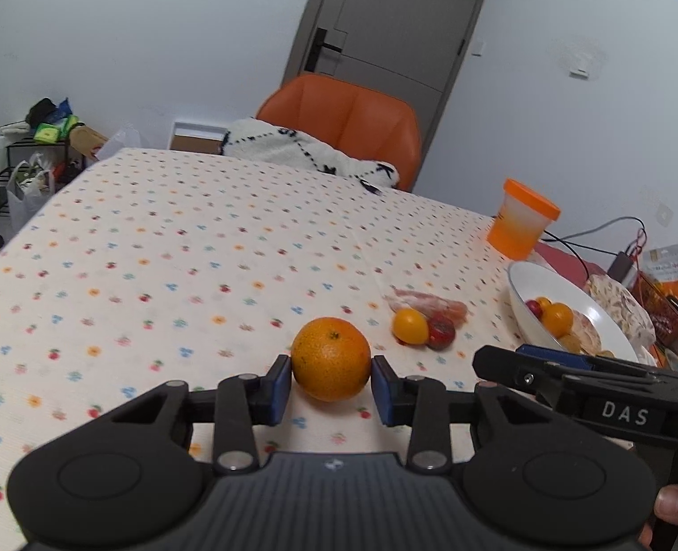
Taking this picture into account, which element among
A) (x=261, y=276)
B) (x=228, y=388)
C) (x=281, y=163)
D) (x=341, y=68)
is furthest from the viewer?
(x=341, y=68)

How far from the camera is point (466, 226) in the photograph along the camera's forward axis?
52.1 centimetres

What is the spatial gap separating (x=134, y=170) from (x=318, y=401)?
35.2 centimetres

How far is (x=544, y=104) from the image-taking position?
0.996m

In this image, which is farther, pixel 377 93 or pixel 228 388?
pixel 377 93

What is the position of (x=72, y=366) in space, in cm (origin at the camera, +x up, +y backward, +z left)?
(-4.8, -12.9, 14.2)

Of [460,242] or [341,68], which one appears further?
[341,68]

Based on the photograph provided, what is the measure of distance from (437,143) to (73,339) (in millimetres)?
1883

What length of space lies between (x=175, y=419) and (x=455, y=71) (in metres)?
1.989

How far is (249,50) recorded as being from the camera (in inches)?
50.22

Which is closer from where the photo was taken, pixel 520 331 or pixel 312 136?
pixel 520 331

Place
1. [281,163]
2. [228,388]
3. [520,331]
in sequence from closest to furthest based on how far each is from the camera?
[228,388], [520,331], [281,163]

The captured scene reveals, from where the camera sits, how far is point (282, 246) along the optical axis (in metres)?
0.291

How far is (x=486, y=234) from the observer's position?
1.709ft

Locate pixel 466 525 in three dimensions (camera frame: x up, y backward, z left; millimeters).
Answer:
(-41, -40, -21)

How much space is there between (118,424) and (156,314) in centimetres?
13.7

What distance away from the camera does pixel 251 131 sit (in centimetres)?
78.6

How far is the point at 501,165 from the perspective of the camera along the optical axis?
1244 mm

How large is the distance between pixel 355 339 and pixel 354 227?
0.233 metres

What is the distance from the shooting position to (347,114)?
90.4 centimetres

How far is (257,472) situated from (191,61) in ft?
5.675

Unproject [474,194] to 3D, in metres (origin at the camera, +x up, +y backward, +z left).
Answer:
(0.374, -1.409, -0.625)

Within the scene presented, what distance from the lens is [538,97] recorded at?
3.353 feet
